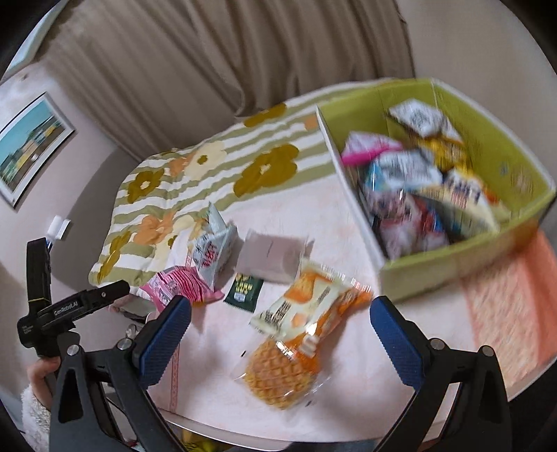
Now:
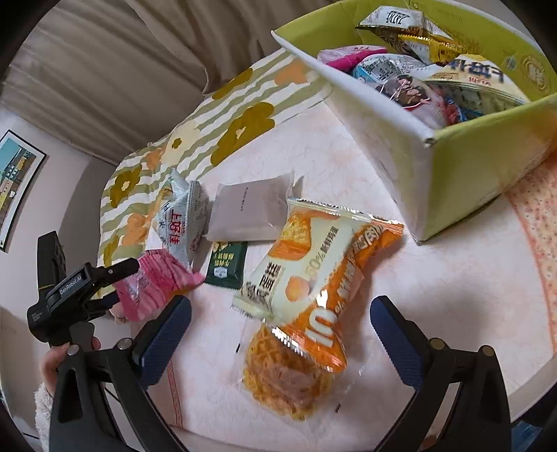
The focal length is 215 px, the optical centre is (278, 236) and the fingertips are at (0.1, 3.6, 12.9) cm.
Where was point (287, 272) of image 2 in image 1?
[294, 309]
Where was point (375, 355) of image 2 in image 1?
[338, 371]
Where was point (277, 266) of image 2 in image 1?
[289, 305]
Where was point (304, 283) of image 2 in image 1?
[304, 318]
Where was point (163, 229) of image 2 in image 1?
[198, 253]
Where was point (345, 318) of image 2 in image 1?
[323, 343]
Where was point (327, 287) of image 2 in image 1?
[317, 322]
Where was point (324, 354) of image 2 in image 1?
[307, 363]
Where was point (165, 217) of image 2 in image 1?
[203, 245]
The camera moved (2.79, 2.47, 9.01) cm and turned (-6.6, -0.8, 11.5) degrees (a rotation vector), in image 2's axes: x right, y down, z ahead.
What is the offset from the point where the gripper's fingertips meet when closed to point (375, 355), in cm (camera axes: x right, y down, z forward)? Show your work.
Same point in image 1: (338, 371)
Lens distortion: too large to triangulate
Estimated depth ~ 14.0 cm
Right of the camera ~ 7.7 cm
Down from the camera ~ 9.5 cm
Offset = (right, down, depth) - fingertips = (7.7, 9.5, 14.0) - (0.1, 3.6, 12.9) = (7.6, 5.9, 1.1) cm
Between the fingers? no
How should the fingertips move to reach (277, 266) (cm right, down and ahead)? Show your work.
Same point in image 1: (289, 305)
Lens distortion: small
Corrected for the turn = (289, 305) rotated by (6.6, 0.8, -11.5) degrees = (302, 275)
Parallax in x = 302 - 277 = 25 px
Pixels from centre = 302 - 278 = 24 px
Depth = (focal length * move right - pixels from centre * move ahead) / parallax = (215 * 2.79 - 24 * 9.01) / 25 = (599.85 - 216.24) / 25 = 383.61 / 25 = 15.3 cm
Right of the camera = (x - centre x) * depth / focal length = (277 - 278) * 15.3 / 215 = -0.1 cm
Down from the camera = (y - centre y) * depth / focal length = (266 - 236) * 15.3 / 215 = 2.1 cm
Offset = (right, down, depth) - fingertips = (-0.1, 2.1, 15.3) - (0.1, 3.6, 12.9) = (-0.2, -1.5, 2.4) cm
Between the fingers? no
